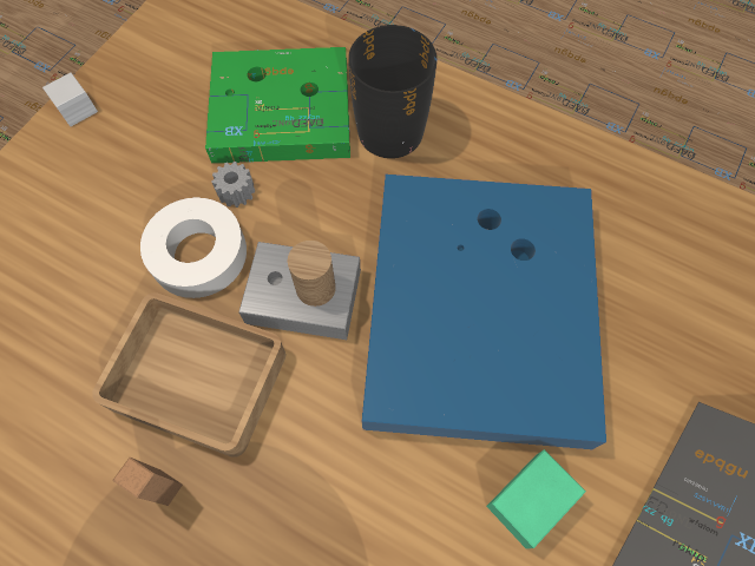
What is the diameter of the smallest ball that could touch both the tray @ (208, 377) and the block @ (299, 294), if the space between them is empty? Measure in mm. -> 6 mm.
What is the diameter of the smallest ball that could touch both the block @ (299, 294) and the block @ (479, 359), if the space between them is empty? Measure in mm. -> 11 mm.
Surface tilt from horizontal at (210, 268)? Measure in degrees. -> 0°.
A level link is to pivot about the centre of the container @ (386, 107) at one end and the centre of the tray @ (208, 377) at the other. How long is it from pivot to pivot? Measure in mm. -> 223 mm.
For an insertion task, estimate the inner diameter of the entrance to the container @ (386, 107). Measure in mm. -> 53 mm.
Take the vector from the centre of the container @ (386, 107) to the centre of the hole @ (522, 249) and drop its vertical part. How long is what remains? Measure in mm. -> 138 mm.
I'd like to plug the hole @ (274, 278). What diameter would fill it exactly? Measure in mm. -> 10 mm.
